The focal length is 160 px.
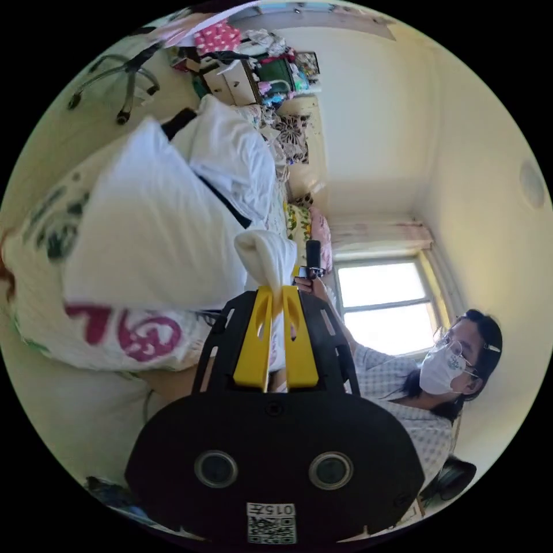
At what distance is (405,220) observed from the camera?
8.329ft

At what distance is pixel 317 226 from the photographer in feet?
7.337

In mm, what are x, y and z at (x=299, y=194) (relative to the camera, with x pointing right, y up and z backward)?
(364, 1512, -2541)

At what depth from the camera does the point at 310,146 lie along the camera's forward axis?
1.826 m

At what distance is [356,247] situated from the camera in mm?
2599

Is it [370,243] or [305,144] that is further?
[370,243]

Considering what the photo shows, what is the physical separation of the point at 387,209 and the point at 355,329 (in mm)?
2429

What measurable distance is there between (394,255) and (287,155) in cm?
255.1

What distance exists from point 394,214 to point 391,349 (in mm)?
2595

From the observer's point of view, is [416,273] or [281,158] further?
[416,273]

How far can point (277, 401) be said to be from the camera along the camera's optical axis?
0.159 feet

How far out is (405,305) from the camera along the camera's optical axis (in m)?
2.246

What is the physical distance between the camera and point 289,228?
2021 mm

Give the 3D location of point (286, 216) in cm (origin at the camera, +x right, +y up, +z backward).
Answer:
(9.2, 82.2, -192.2)

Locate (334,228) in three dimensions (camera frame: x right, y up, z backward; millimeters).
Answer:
(1040, 998, -2801)

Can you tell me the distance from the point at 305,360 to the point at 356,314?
269.6cm

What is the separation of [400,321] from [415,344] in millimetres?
474

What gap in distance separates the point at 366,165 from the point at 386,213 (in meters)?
1.172

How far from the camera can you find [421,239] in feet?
7.402

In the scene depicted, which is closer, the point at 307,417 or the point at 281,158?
the point at 307,417

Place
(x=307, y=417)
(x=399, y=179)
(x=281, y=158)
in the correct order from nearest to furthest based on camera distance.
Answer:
1. (x=307, y=417)
2. (x=281, y=158)
3. (x=399, y=179)

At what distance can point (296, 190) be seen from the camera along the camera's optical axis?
249.9cm

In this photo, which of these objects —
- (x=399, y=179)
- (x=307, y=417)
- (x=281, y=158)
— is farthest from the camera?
(x=399, y=179)
